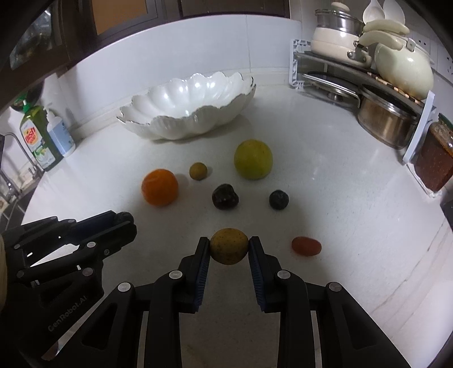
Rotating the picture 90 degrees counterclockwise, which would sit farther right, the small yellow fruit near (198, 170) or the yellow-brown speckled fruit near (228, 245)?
The yellow-brown speckled fruit
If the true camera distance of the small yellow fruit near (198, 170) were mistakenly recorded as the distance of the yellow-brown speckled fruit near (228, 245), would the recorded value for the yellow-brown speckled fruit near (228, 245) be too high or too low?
Too high
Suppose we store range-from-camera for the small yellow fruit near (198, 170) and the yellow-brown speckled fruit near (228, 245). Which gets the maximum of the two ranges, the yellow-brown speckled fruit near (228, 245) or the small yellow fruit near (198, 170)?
The small yellow fruit
